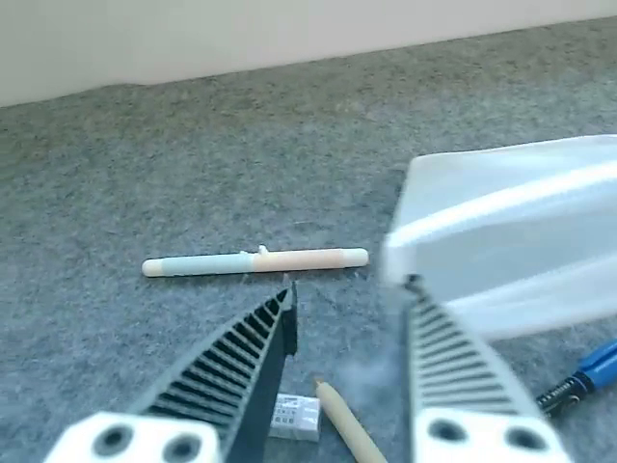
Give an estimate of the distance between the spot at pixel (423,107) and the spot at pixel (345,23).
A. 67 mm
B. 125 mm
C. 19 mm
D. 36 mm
B. 125 mm
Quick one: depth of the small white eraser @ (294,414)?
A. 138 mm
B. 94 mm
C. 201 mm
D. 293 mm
C. 201 mm
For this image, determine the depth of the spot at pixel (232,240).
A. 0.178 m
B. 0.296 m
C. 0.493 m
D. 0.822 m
B. 0.296 m
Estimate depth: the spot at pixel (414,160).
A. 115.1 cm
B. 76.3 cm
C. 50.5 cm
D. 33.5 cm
D. 33.5 cm
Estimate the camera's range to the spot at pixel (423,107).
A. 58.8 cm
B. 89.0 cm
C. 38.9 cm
C. 38.9 cm
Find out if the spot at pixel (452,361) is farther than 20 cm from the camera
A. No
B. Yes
A. No
